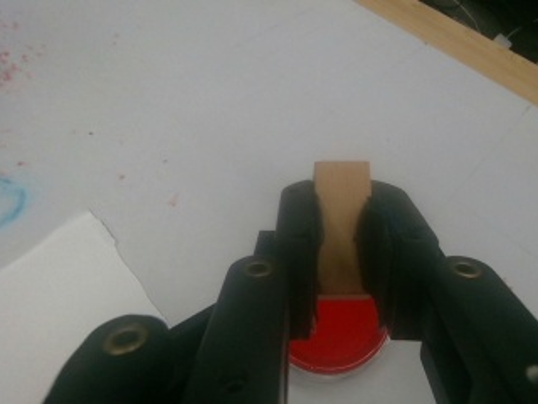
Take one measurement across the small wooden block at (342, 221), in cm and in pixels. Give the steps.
Actual size: about 3.4 cm
Edges: (342, 162), (342, 293)
Apparent size = 293 - 162 = 131 px
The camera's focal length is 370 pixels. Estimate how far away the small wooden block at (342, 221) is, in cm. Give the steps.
Depth = focal length * actual size / apparent size = 370 * 3.4 / 131 = 9.6 cm
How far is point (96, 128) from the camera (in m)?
0.279
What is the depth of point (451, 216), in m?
0.265
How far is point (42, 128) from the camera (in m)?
0.274
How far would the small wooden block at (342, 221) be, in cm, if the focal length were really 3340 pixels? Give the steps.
Depth = focal length * actual size / apparent size = 3340 * 3.4 / 131 = 86.7 cm
